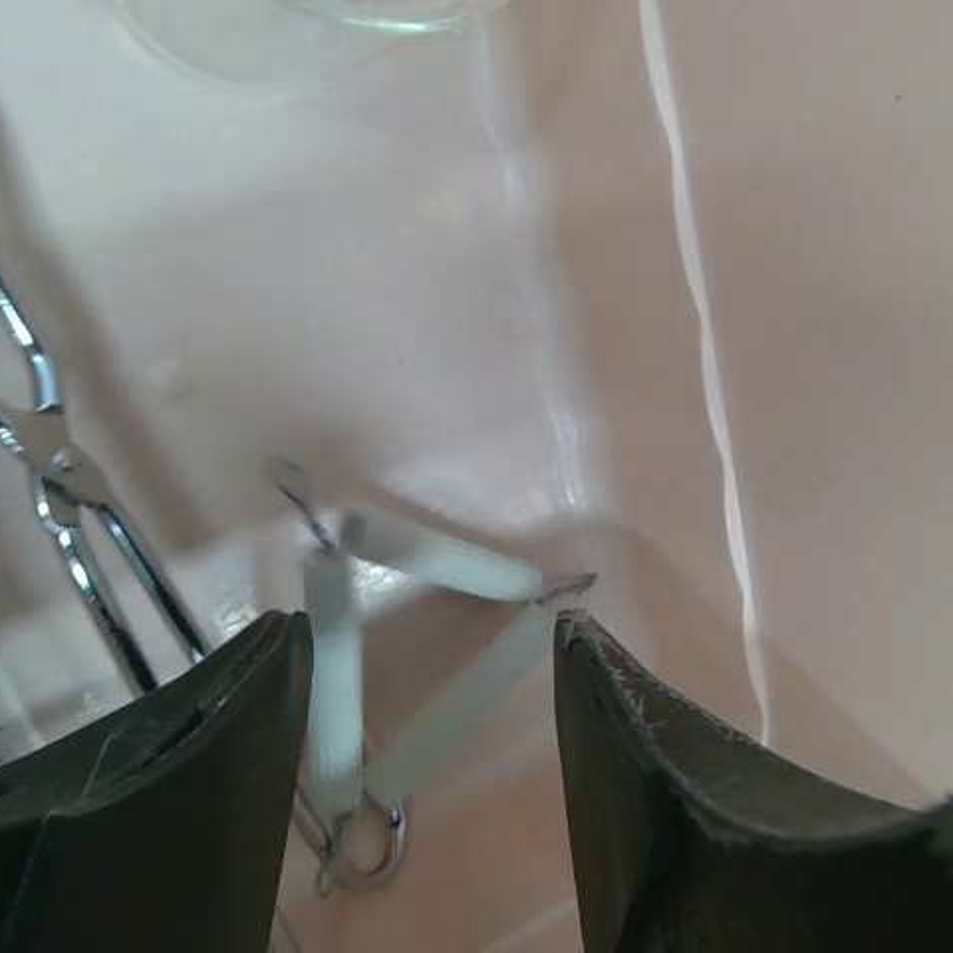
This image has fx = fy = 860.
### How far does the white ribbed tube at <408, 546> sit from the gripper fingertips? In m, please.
0.039 m

